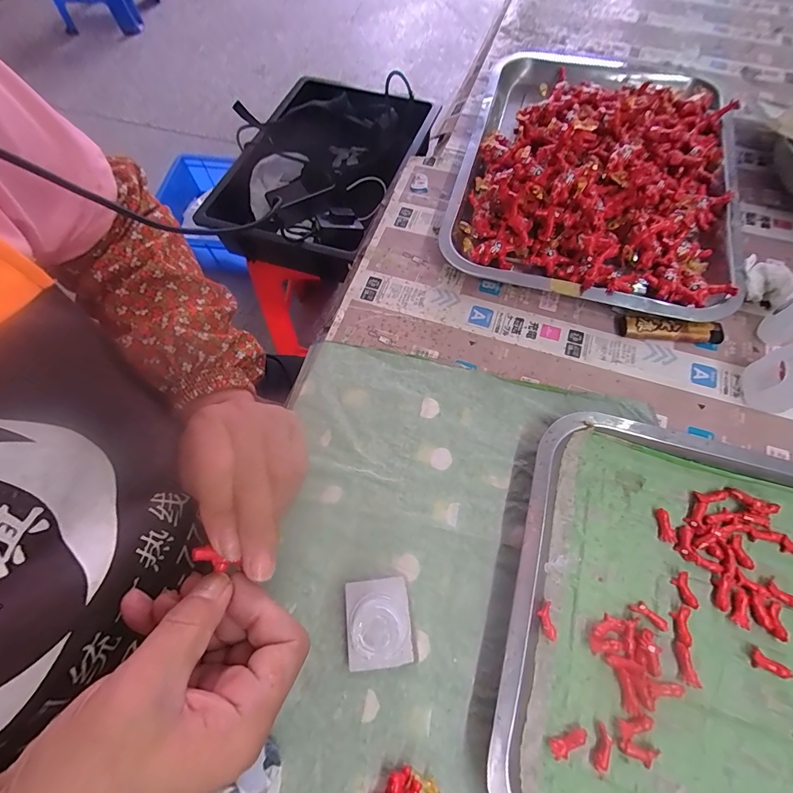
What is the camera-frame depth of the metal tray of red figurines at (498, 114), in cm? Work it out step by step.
Edges: (437, 237), (741, 237)
True size across the line of sight ≈ 30.8 cm
Size in the image = 741 - 437 = 304 px
Focal length ≈ 390 px
Distance from the camera = focal length × true size / size in the image = 390 × 30.8 / 304 = 39.5 cm
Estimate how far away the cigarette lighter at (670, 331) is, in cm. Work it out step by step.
Edges: (616, 325), (724, 335)
True size across the line of sight ≈ 9.3 cm
Size in the image = √((724 - 616)² + (335 - 325)²) = 108 px
Distance from the camera = focal length × true size / size in the image = 390 × 9.3 / 108 = 33.6 cm
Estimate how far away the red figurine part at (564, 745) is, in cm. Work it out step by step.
Edges: (549, 750), (587, 732)
True size across the line of sight ≈ 2.4 cm
Size in the image = √((587 - 549)² + (750 - 732)²) = 42 px
Distance from the camera = focal length × true size / size in the image = 390 × 2.4 / 42 = 22.3 cm
